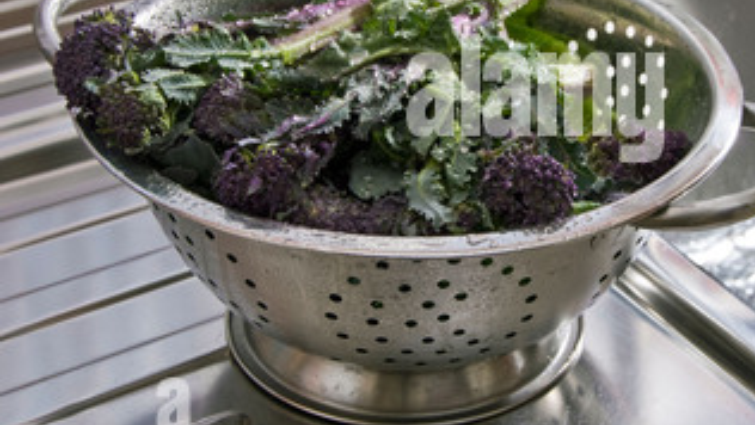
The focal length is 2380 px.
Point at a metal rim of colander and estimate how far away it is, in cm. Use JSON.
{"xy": [471, 242], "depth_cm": 76.8}
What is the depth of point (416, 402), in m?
0.854
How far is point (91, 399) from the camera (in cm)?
86.7
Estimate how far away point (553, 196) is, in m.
0.780
